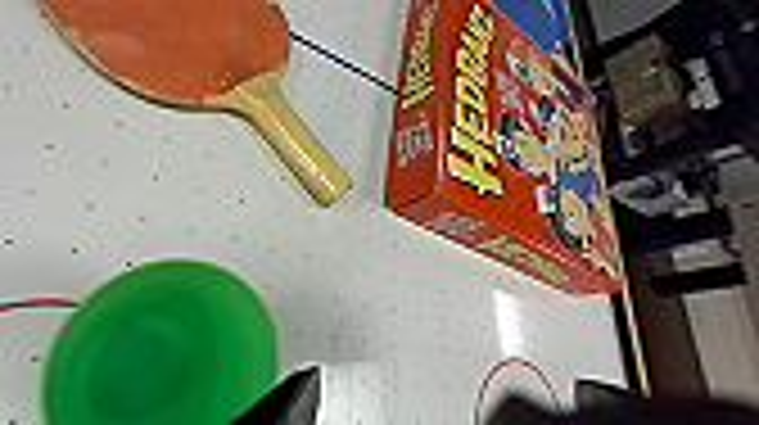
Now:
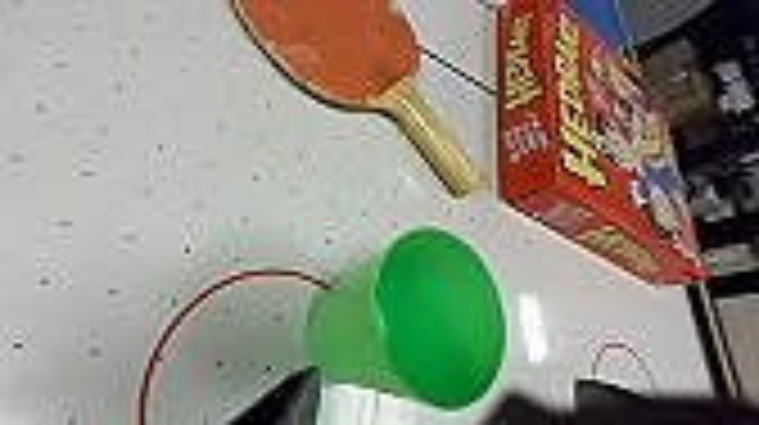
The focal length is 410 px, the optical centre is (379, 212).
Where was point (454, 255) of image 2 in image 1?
[231, 289]
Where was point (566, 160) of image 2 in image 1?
[452, 166]
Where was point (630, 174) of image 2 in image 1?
[538, 178]
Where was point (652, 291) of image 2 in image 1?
[569, 300]
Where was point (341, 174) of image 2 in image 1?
[162, 183]
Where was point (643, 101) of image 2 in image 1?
[570, 99]
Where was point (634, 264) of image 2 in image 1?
[543, 273]
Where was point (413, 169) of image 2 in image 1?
[270, 175]
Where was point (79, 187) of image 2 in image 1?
out of view
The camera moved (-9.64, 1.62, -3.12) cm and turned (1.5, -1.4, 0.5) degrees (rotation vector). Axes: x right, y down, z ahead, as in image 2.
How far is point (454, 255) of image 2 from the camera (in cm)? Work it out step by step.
In image 1: (231, 289)
Lens distortion: small
Corrected for the turn = (231, 289) rotated by (-1.5, 1.4, -0.5) degrees = (242, 301)
Parallax in x = 242 - 454 = -212 px
Pixels from centre = 242 - 379 = -137 px
Depth = (focal length * move right - pixels from centre * move ahead) / parallax = (410 * (-9.64) - (-137) * (-3.12)) / (-212) = (-3952.4 - 427.44) / (-212) = -4379.84 / (-212) = 20.7 cm
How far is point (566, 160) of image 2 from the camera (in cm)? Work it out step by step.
In image 1: (452, 166)
Lens distortion: small
Corrected for the turn = (452, 166) rotated by (-1.5, 1.4, -0.5) degrees = (462, 176)
Parallax in x = 462 - 566 = -104 px
Pixels from centre = 462 - 379 = 83 px
Depth = (focal length * move right - pixels from centre * move ahead) / parallax = (410 * (-9.64) - 83 * (-3.12)) / (-104) = (-3952.4 - (-258.96)) / (-104) = -3693.44 / (-104) = 35.5 cm
